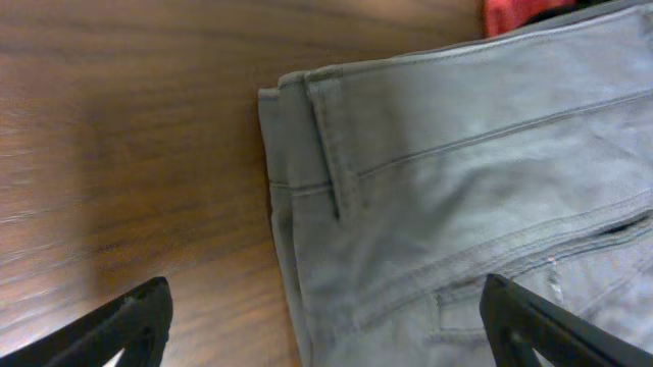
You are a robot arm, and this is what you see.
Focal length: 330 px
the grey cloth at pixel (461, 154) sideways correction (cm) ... right 6.3
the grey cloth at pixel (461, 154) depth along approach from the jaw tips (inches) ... 2.8
